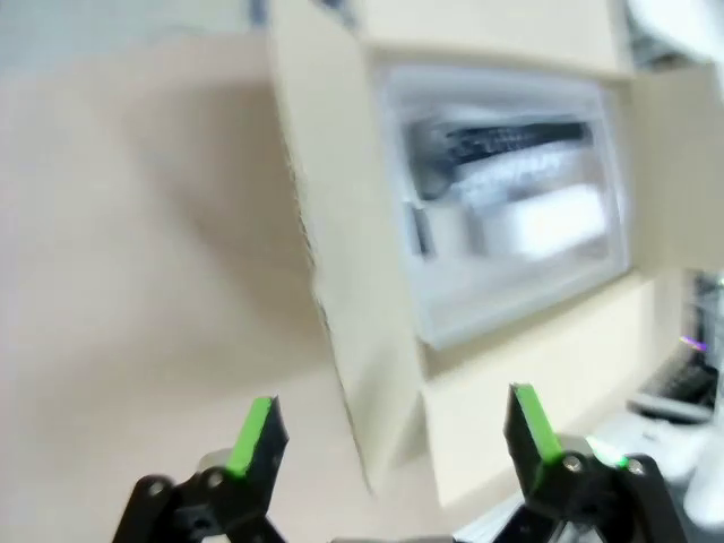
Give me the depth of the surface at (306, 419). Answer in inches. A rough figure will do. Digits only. 14
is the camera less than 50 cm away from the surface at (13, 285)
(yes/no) Yes
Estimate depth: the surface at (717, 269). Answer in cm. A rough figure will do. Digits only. 34
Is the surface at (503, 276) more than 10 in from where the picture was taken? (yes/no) Yes
